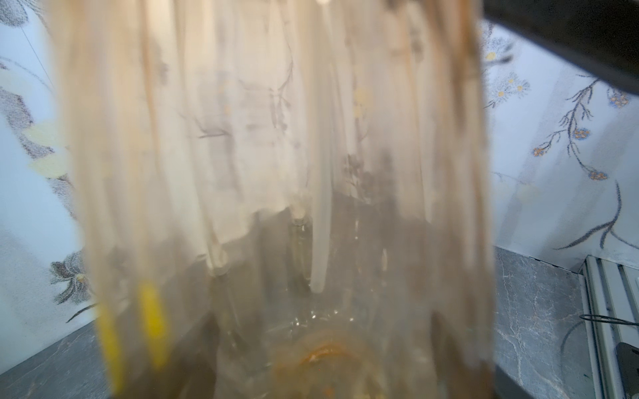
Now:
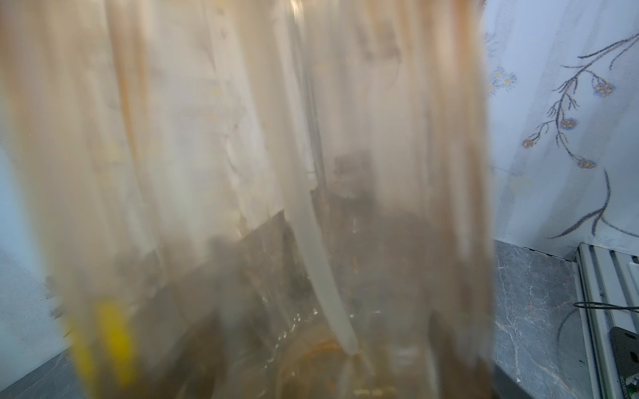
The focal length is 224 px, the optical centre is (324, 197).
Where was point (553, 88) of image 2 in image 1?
[567, 97]
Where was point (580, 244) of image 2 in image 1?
[587, 257]
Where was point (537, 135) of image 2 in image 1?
[548, 144]
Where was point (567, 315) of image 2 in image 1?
[573, 328]
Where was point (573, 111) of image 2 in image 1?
[586, 121]
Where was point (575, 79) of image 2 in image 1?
[590, 88]
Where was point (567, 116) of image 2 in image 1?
[580, 126]
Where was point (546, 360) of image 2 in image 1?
[550, 372]
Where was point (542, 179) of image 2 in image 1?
[551, 189]
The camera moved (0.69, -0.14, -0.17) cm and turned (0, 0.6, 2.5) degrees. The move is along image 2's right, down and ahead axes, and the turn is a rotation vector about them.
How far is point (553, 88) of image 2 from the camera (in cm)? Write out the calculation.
Same point in image 1: (567, 97)
Lens distortion: small
Without the rotation = (567, 97) rotated by (0, -0.6, -2.5) degrees = (557, 88)
Disparity in x = 557 - 553 = 4 px, too small to triangulate
Estimated depth ≈ 42.9 cm
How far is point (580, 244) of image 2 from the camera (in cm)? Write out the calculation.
Same point in image 1: (587, 257)
Lens distortion: small
Without the rotation = (587, 257) rotated by (0, -0.6, -2.5) degrees = (584, 245)
Disparity in x = 584 - 580 = 4 px, too small to triangulate
Estimated depth ≈ 49.4 cm
